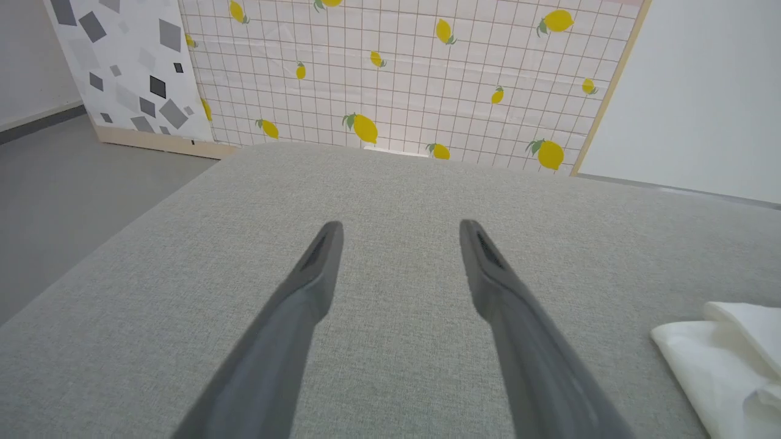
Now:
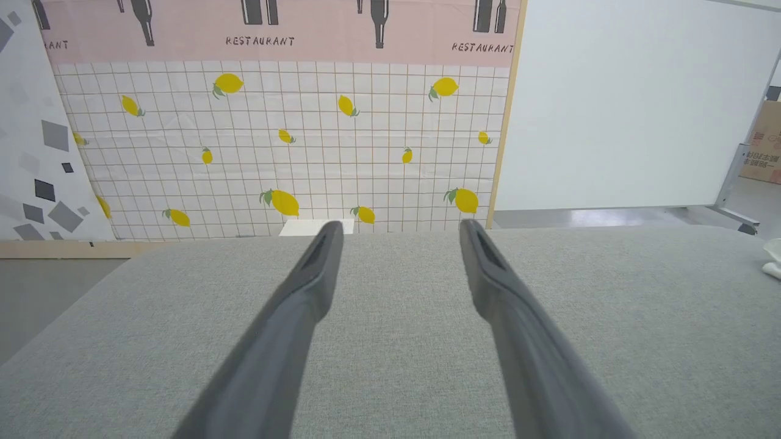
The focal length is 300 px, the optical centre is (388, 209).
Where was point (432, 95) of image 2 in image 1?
[540, 29]
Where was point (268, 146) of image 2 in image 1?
[358, 67]
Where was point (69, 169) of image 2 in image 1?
[180, 70]
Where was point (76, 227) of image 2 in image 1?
[181, 125]
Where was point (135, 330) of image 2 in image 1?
[258, 199]
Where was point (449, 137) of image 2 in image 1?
[549, 81]
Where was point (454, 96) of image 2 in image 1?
[566, 33]
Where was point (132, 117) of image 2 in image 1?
[238, 24]
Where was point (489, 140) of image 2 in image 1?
[594, 90]
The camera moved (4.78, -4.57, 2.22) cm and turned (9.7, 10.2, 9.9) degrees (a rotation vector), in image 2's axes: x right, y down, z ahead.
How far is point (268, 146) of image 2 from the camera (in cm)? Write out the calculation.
Same point in image 1: (358, 67)
Lens distortion: small
Without the rotation = (358, 67) rotated by (-9.7, -10.2, -9.9) degrees = (287, 132)
Shift in x = 287 - 268 = 19 px
Pixels from centre = 287 - 388 = -101 px
Depth = (focal length * move right - pixels from centre * move ahead) / shift = (300 * 4.78 - (-101) * 2.22) / 19 = (1434 - (-224.22)) / 19 = 1658.22 / 19 = 87.3 cm
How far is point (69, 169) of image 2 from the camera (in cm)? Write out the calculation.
Same point in image 1: (180, 70)
Lens distortion: too large to triangulate
Depth ~ 85.8 cm
